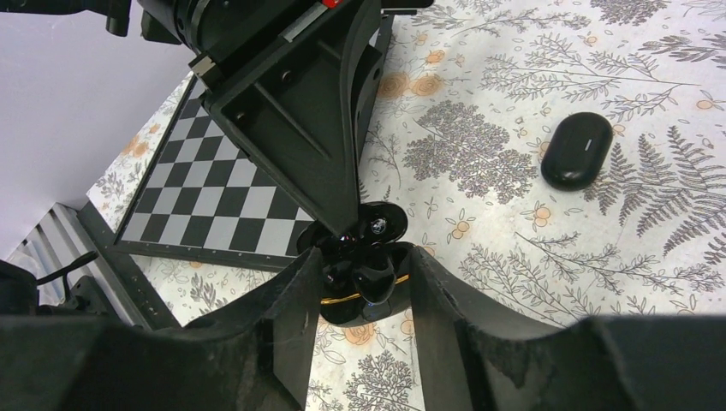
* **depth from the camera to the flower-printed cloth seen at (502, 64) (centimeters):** 35.8
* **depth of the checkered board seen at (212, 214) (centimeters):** 39.9
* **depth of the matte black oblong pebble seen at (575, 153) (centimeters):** 27.0
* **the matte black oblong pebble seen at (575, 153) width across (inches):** 1.5
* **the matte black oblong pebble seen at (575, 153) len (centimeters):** 6.4
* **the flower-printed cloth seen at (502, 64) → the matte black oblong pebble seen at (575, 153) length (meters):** 0.135
